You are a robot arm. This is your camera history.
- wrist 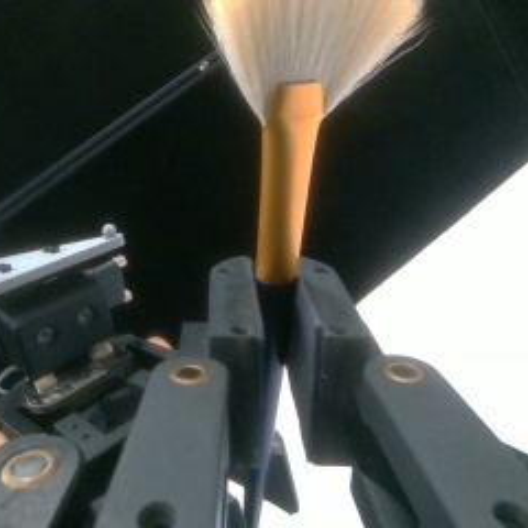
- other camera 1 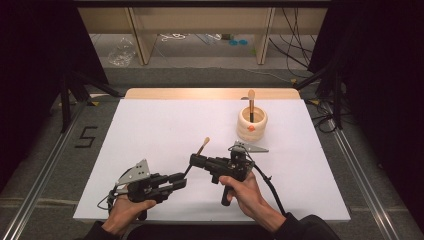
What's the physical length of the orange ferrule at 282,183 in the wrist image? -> Approximately 0.039 m.
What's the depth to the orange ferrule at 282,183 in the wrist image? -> Approximately 0.085 m.
